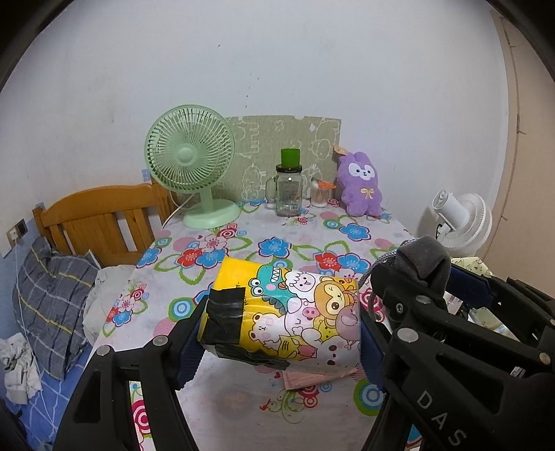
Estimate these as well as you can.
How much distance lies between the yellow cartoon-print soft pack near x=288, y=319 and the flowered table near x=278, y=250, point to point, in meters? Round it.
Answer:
Looks like 0.38 m.
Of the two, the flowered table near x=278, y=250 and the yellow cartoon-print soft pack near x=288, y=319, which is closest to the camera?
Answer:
The yellow cartoon-print soft pack, by the look of it.
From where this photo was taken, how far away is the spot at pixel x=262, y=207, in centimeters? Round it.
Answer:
Depth: 66 cm.
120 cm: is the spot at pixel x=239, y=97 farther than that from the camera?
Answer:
No.
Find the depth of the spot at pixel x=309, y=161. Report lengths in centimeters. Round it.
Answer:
About 67 cm.
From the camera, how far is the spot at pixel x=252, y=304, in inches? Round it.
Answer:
About 4 in from the camera.
